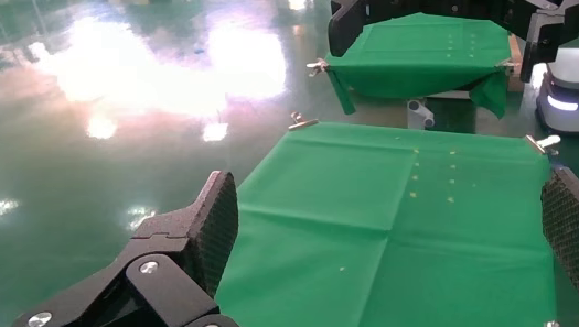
Input: Please tell me the depth of the surface at <218, 146> as seen from the camera. (in meters)
Output: 2.55
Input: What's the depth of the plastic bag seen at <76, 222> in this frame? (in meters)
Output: Plastic bag not found.
